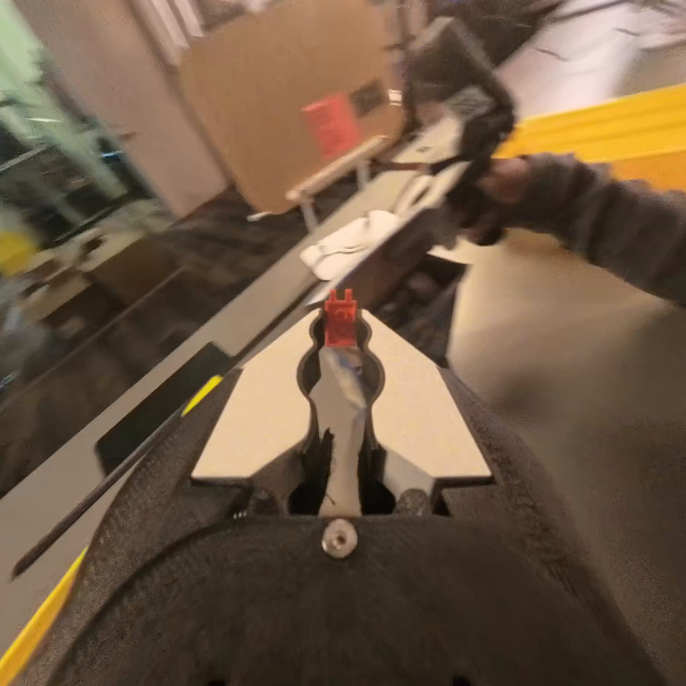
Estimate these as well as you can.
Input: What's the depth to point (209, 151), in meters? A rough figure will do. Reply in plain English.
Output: The camera is separated from point (209, 151) by 3.58 meters.
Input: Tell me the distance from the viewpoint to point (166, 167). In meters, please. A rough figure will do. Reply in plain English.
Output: Point (166, 167) has a depth from the camera of 3.32 meters.
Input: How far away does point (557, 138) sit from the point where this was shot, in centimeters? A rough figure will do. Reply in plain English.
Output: From the lens, point (557, 138) is about 54 centimeters away.
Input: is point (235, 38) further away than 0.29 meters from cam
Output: yes
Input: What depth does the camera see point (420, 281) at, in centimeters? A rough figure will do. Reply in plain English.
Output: The distance from the camera to point (420, 281) is 28 centimeters.
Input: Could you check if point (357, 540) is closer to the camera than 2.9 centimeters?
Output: no
